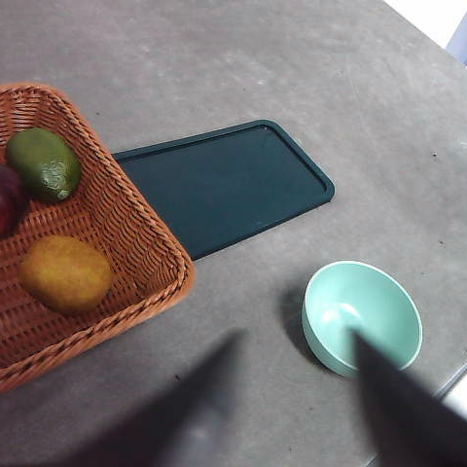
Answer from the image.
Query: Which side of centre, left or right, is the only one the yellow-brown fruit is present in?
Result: left
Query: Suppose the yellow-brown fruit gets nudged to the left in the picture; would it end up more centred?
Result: no
